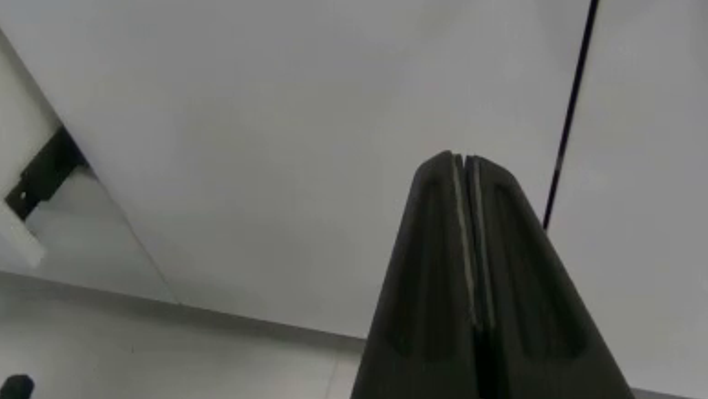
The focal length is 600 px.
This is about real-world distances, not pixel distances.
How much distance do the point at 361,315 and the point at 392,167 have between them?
247mm

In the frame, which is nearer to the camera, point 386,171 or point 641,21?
point 641,21

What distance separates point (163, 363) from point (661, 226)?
0.612 meters

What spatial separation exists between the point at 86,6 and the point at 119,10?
21mm

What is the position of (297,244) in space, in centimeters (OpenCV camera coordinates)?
(-4.7, 3.9, 52.7)

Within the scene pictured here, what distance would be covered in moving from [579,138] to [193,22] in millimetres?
234

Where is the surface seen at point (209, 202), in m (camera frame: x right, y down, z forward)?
(-0.117, 0.002, 0.508)

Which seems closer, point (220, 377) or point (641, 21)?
point (641, 21)

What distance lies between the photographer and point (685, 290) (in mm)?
431

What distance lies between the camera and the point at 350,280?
1.822 feet

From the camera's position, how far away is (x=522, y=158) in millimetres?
367

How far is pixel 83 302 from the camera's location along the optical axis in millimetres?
837

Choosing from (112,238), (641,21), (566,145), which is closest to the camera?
(641,21)

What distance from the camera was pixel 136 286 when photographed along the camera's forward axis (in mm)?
698

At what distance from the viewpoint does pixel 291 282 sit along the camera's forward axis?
589 mm

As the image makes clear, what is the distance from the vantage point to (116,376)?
765mm

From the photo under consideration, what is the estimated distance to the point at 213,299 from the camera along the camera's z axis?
0.671 meters
